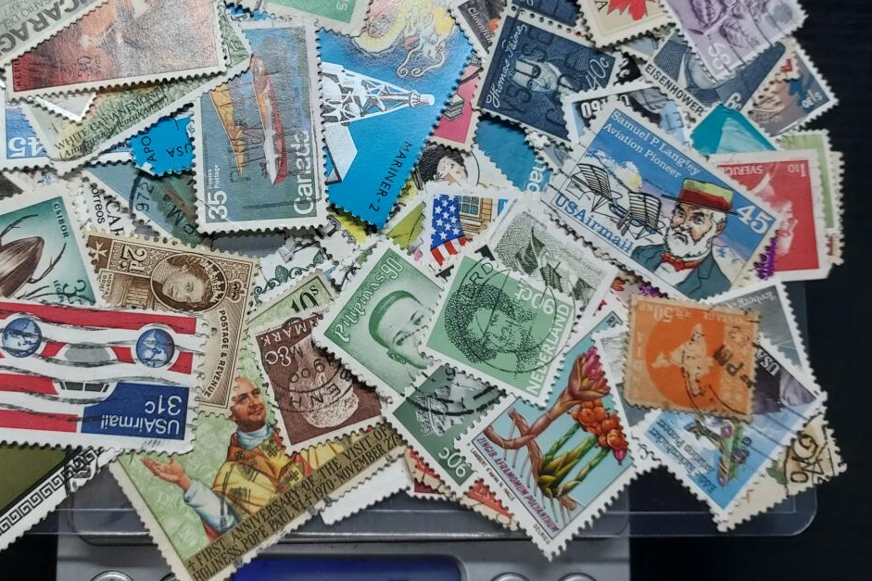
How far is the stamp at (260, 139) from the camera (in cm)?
16.7
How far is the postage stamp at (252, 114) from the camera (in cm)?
16.7
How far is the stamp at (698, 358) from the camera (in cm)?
16.4
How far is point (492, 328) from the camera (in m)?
0.16
